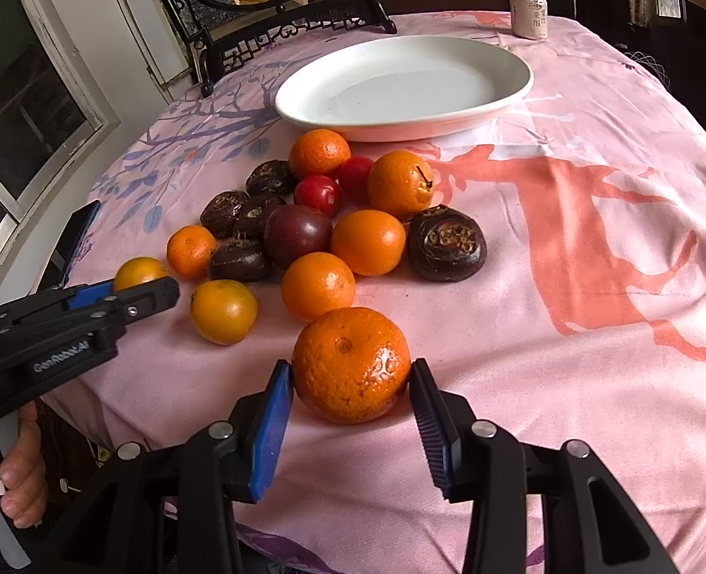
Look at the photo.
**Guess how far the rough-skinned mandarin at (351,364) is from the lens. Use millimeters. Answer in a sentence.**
The rough-skinned mandarin at (351,364) appears at a camera distance of 109 mm.

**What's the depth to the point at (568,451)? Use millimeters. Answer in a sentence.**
The point at (568,451) has a depth from the camera of 61 mm.

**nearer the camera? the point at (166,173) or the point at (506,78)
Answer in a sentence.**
In the comparison between the point at (166,173) and the point at (506,78), the closer to the camera is the point at (506,78).

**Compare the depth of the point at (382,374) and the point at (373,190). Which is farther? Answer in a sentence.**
Of the point at (382,374) and the point at (373,190), the one farther from the camera is the point at (373,190).

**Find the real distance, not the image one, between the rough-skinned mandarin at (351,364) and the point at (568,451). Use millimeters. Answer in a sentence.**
Between the rough-skinned mandarin at (351,364) and the point at (568,451), the distance is 75 mm.

